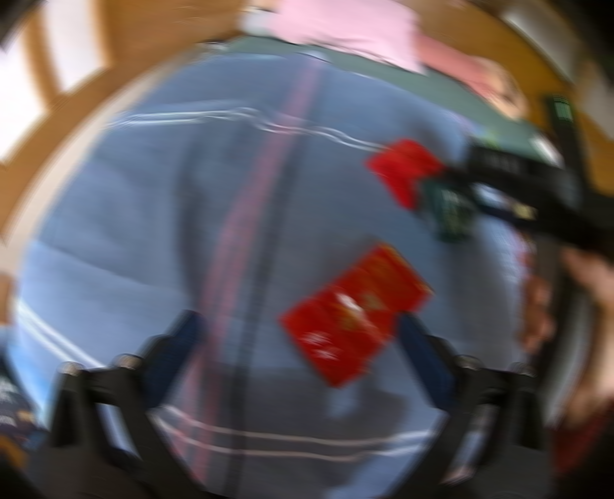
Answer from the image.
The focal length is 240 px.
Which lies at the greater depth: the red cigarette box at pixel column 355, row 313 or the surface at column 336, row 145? the surface at column 336, row 145
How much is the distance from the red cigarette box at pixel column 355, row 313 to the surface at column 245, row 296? 0.077 metres
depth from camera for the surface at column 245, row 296 0.164 metres
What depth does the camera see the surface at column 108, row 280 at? 0.151 metres
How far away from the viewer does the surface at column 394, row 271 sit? 0.159 metres
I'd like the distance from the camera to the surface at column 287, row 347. 0.150 metres
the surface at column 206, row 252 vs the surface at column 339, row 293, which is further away the surface at column 206, row 252
